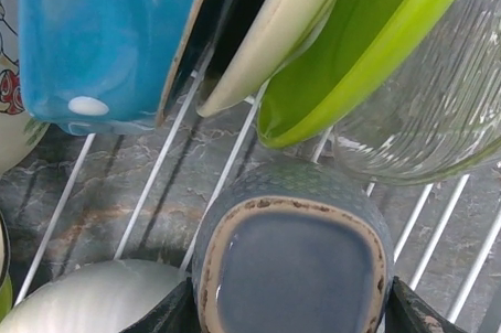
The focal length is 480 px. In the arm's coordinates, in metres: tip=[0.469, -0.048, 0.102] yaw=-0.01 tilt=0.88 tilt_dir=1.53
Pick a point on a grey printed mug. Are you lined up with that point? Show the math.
Grey printed mug: at (291, 265)
Spot straight below the gripper: (295, 293)
Offset right in the image ≈ -0.002 m
Offset up in the image ≈ 0.011 m
Image right, in the arm's axes = (cos(yaw), sin(yaw)) = (cos(-0.01), sin(-0.01)) = (1.000, -0.010)
Image up, in the arm's axes = (-sin(yaw), cos(yaw)) = (0.010, 1.000)
Move = offset right × image right + offset up × image up = -0.002 × (1.000, -0.010) + 0.011 × (0.010, 1.000) = (-0.002, 0.011) m
New position = tip + move = (0.469, -0.048) + (-0.002, 0.011) = (0.467, -0.037) m
Distance to move = √((-0.002)² + 0.011²) = 0.011 m
Lined up (within 0.02 m)? 0.011 < 0.02, so yes
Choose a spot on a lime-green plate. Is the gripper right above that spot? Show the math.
Lime-green plate: at (392, 1)
Spot straight below the gripper: (295, 293)
Offset right in the image ≈ 0.019 m
Offset up in the image ≈ 0.069 m
Image right, in the arm's axes = (cos(yaw), sin(yaw)) = (cos(-0.01), sin(-0.01)) = (1.000, -0.010)
Image up, in the arm's axes = (-sin(yaw), cos(yaw)) = (0.010, 1.000)
Move = offset right × image right + offset up × image up = 0.019 × (1.000, -0.010) + 0.069 × (0.010, 1.000) = (0.020, 0.069) m
New position = tip + move = (0.469, -0.048) + (0.020, 0.069) = (0.489, 0.021) m
Distance to move = √(0.020² + 0.069²) = 0.072 m
Lined up (within 0.02 m)? 0.072 ≥ 0.02, so no
